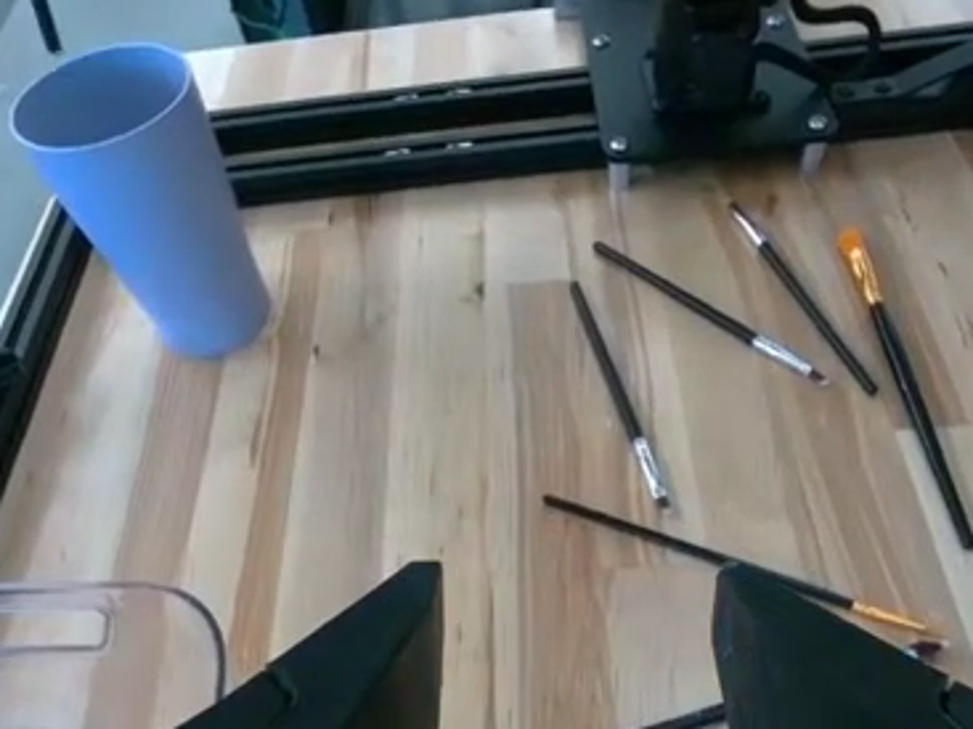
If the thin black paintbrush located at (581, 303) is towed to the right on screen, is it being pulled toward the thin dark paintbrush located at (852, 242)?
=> yes
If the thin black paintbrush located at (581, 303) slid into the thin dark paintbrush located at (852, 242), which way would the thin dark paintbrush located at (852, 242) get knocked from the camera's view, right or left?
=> right
